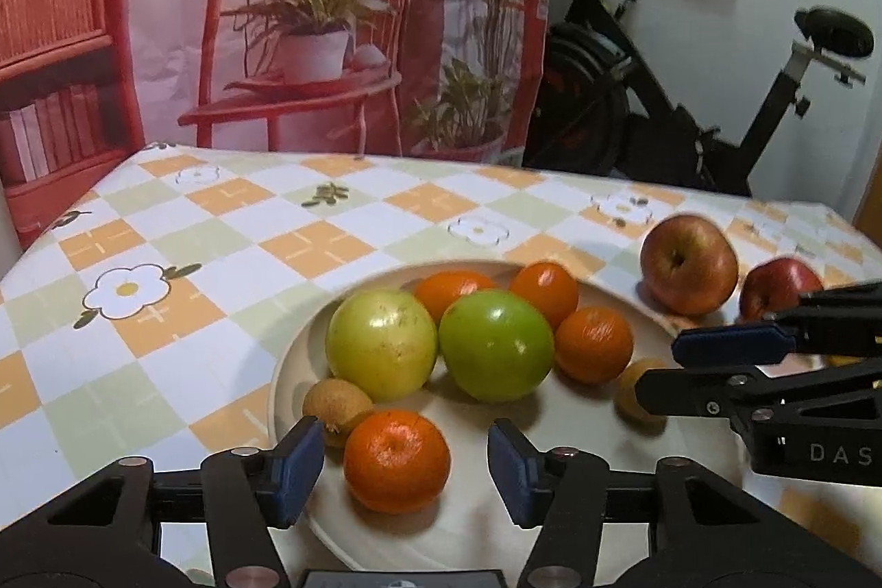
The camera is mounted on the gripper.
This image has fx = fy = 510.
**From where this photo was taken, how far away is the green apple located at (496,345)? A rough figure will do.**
around 19 cm

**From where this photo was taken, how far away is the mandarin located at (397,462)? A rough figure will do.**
around 16 cm

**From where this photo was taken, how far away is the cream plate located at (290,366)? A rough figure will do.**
around 20 cm

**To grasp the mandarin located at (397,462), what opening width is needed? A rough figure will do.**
around 4 cm

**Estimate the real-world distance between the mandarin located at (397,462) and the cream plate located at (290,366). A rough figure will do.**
around 6 cm

